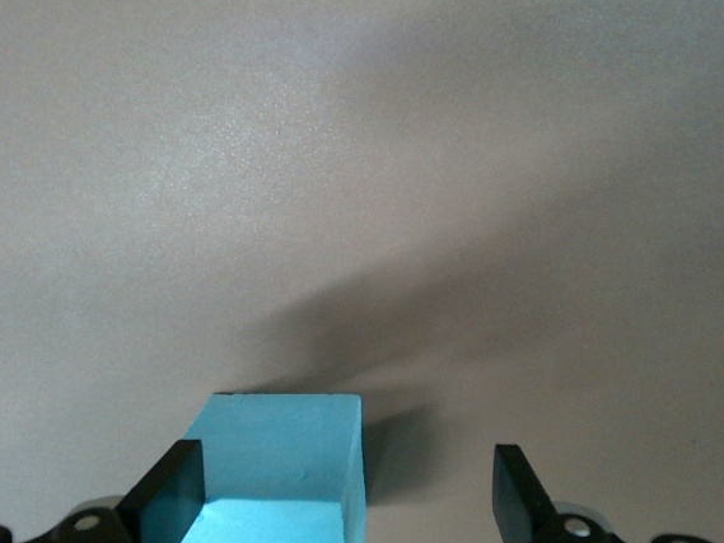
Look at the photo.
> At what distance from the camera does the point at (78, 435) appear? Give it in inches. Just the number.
8.5
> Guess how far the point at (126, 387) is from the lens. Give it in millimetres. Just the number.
206
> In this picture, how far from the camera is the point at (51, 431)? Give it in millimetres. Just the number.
217
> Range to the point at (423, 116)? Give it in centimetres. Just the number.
16.1
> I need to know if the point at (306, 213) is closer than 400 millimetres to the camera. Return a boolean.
True
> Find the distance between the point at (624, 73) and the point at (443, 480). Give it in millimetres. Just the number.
168
